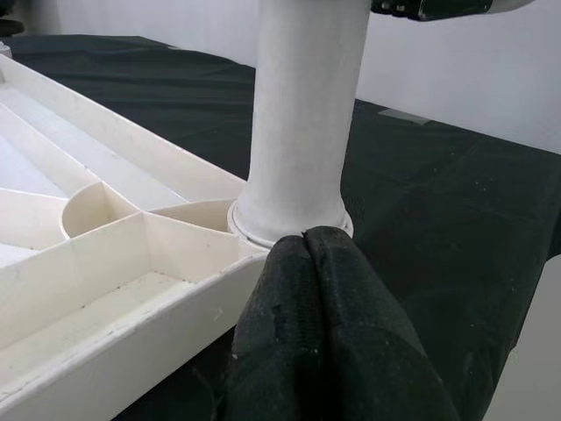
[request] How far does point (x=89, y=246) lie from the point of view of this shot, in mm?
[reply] 166
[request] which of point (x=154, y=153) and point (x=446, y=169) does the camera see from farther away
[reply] point (x=446, y=169)
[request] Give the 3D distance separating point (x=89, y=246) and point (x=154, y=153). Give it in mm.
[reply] 119
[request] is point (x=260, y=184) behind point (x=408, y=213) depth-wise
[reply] No.
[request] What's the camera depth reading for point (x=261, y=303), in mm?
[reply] 68
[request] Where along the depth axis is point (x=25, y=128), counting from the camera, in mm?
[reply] 293
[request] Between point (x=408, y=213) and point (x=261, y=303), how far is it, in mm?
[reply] 245
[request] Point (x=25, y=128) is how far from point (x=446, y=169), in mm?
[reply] 389
